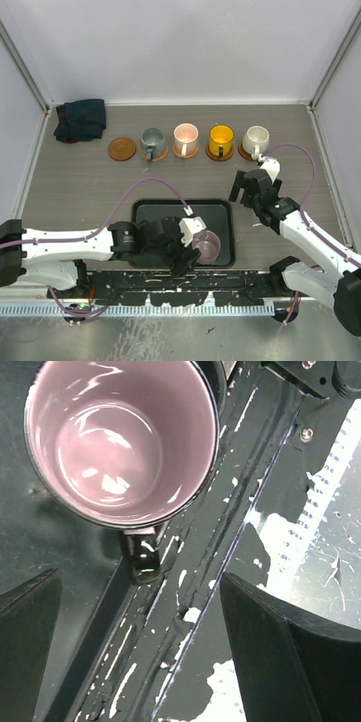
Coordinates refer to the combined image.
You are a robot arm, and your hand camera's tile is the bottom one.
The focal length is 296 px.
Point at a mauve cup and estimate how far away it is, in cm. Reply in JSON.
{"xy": [123, 436], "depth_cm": 19.4}
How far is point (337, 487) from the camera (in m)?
0.260
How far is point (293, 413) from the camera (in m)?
0.242
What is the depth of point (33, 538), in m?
0.208
